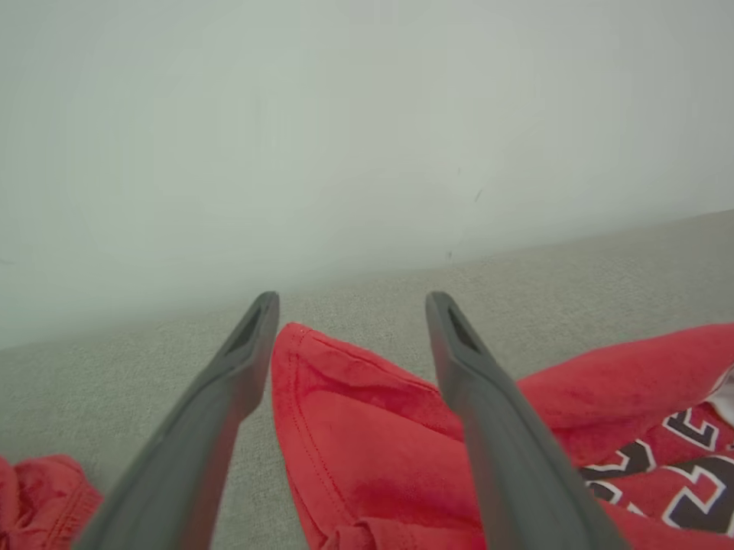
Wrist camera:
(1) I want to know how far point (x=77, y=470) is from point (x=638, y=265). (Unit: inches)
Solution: Between point (x=77, y=470) and point (x=638, y=265), the distance is 17.8 inches.
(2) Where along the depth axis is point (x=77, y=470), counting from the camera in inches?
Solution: The camera's distance to point (x=77, y=470) comes out to 6.9 inches.
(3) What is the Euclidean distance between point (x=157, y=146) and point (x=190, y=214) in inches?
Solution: Straight-line distance, point (x=157, y=146) to point (x=190, y=214): 3.0 inches.
